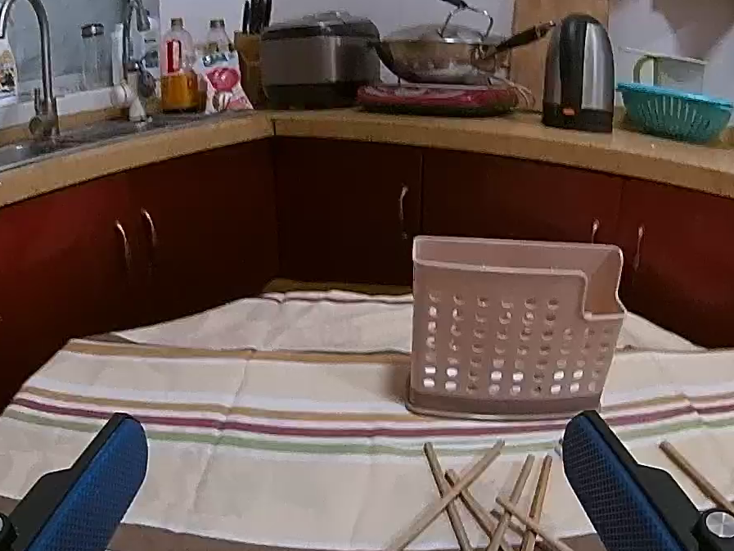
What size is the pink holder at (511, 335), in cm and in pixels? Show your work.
Real size ≈ 15.4 cm
Edges: (511, 416), (520, 241)
Apparent size = √((520 - 511)² + (416 - 241)²) = 175 px
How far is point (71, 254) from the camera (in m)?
0.697
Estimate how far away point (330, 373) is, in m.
0.493
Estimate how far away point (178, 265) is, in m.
0.900
